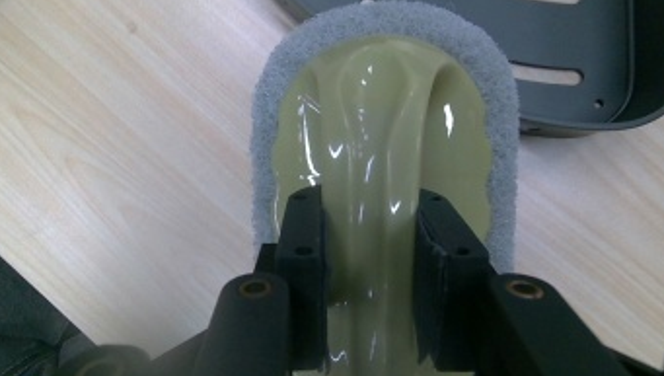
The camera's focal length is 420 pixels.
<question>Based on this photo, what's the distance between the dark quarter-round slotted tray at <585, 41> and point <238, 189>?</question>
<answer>Approximately 0.193 metres.</answer>
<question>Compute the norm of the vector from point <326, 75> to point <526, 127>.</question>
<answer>Approximately 0.135 metres.</answer>
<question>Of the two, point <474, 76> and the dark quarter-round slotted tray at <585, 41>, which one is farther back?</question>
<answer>The dark quarter-round slotted tray at <585, 41>.</answer>
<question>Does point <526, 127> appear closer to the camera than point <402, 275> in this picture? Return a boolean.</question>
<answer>False</answer>
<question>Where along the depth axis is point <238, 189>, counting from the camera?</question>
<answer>Approximately 0.229 metres.</answer>
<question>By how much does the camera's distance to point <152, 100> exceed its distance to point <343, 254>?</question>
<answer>Approximately 0.137 metres.</answer>
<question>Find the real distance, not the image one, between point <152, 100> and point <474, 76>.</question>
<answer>Approximately 0.184 metres.</answer>
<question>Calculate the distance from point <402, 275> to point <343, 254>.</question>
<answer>Approximately 0.014 metres.</answer>
